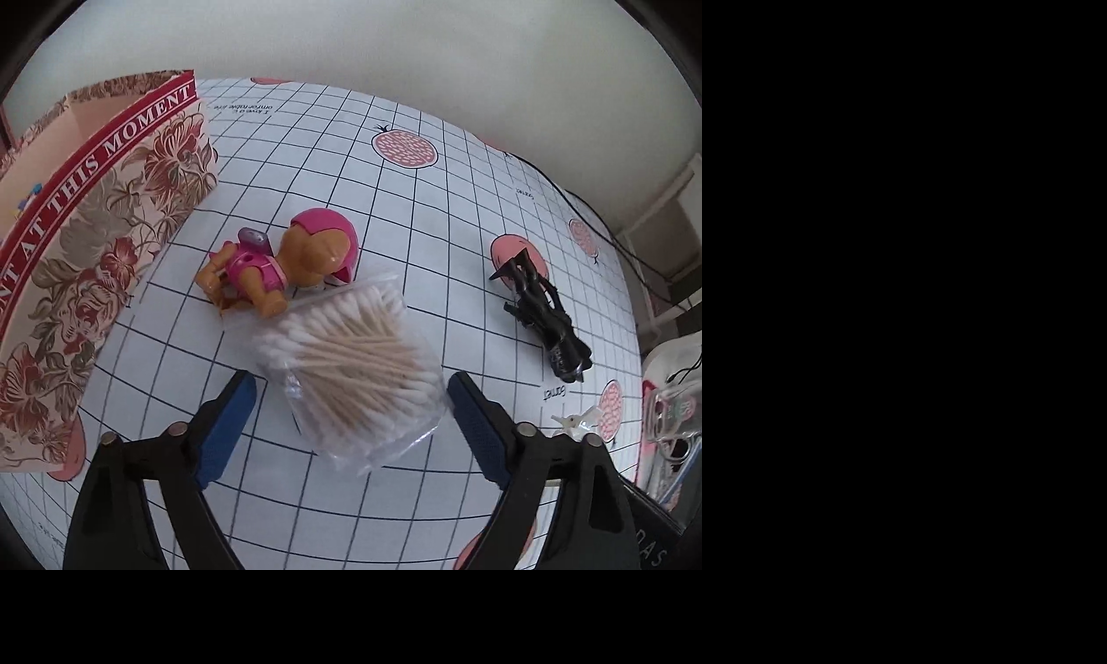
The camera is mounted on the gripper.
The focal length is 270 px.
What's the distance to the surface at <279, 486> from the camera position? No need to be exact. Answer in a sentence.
The surface at <279, 486> sits 10cm from the camera.
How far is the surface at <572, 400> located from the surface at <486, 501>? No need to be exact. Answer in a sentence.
The real-world distance between the surface at <572, 400> and the surface at <486, 501> is approximately 11cm.
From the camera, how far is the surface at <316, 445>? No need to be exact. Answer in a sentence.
The surface at <316, 445> sits 11cm from the camera.
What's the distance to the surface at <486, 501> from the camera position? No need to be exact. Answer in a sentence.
The range from the camera to the surface at <486, 501> is 11cm.
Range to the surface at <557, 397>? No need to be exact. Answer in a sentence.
From where the picture was taken, the surface at <557, 397> is about 14cm away.
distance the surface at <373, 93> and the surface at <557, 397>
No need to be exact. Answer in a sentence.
Taking depth into account, the surface at <373, 93> and the surface at <557, 397> are 41cm apart.
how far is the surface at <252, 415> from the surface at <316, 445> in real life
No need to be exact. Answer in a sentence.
The surface at <316, 445> and the surface at <252, 415> are 3cm apart.
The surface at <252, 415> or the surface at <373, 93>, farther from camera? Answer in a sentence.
Comparing how far the surface at <252, 415> and the surface at <373, 93> are from the camera, the farther is the surface at <373, 93>.
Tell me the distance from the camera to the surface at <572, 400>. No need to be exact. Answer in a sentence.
The surface at <572, 400> lies at roughly 15cm from the camera.
